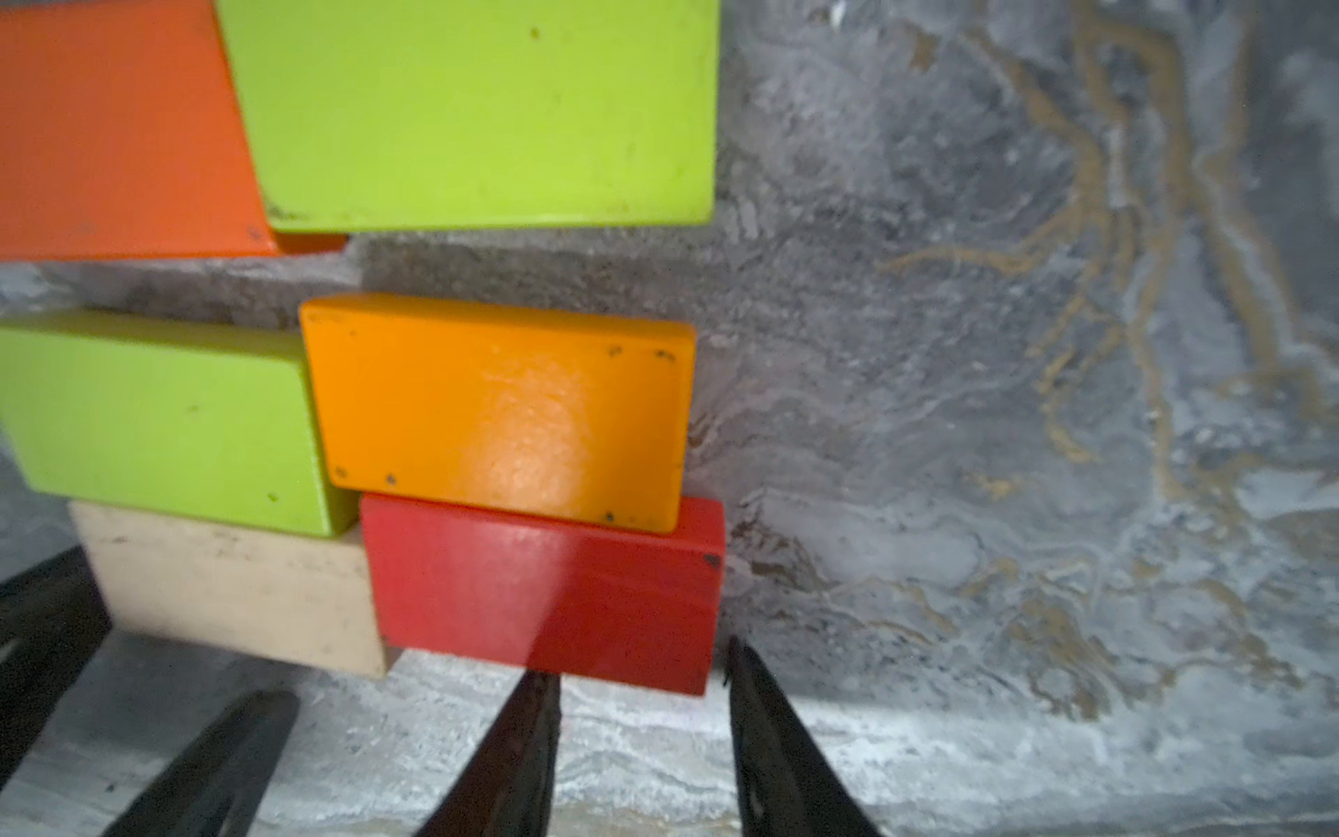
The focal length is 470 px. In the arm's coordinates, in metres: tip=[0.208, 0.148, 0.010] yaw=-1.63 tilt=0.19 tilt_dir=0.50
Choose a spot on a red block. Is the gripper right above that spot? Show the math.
Red block: pixel (527, 591)
Going straight down, the gripper lands at: (653, 660)
Offset right in the picture ≈ -0.019 m
Offset up in the picture ≈ 0.027 m
Picture right, in the arm's axes = (cos(yaw), sin(yaw)) = (cos(-1.63), sin(-1.63)) = (-0.059, -0.998)
Picture up, in the arm's axes = (-sin(yaw), cos(yaw)) = (0.998, -0.059)
Move = offset right × picture right + offset up × picture up = -0.019 × (-0.059, -0.998) + 0.027 × (0.998, -0.059) = (0.028, 0.017) m
Target = tip + move = (0.208, 0.148) + (0.028, 0.017) = (0.236, 0.165) m
Distance to move = √(0.028² + 0.017²) = 0.033 m
Lined up (within 0.02 m)? 0.033 ≥ 0.02, so no
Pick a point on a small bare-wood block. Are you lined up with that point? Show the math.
Small bare-wood block: pixel (253, 591)
Going straight down, the gripper lands at: (653, 660)
Offset right in the picture ≈ -0.072 m
Offset up in the picture ≈ 0.021 m
Picture right, in the arm's axes = (cos(yaw), sin(yaw)) = (cos(-1.63), sin(-1.63)) = (-0.059, -0.998)
Picture up, in the arm's axes = (-sin(yaw), cos(yaw)) = (0.998, -0.059)
Move = offset right × picture right + offset up × picture up = -0.072 × (-0.059, -0.998) + 0.021 × (0.998, -0.059) = (0.025, 0.071) m
Target = tip + move = (0.208, 0.148) + (0.025, 0.071) = (0.233, 0.219) m
Distance to move = √(0.025² + 0.071²) = 0.075 m
Lined up (within 0.02 m)? 0.075 ≥ 0.02, so no
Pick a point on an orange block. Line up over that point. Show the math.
Orange block: pixel (481, 405)
Going straight down, the gripper lands at: (653, 660)
Offset right in the picture ≈ -0.023 m
Offset up in the picture ≈ 0.057 m
Picture right, in the arm's axes = (cos(yaw), sin(yaw)) = (cos(-1.63), sin(-1.63)) = (-0.059, -0.998)
Picture up, in the arm's axes = (-sin(yaw), cos(yaw)) = (0.998, -0.059)
Move = offset right × picture right + offset up × picture up = -0.023 × (-0.059, -0.998) + 0.057 × (0.998, -0.059) = (0.058, 0.020) m
Target = tip + move = (0.208, 0.148) + (0.058, 0.020) = (0.266, 0.168) m
Distance to move = √(0.058² + 0.020²) = 0.061 m
Lined up to begin with (within 0.02 m)? 0.061 ≥ 0.02, so no
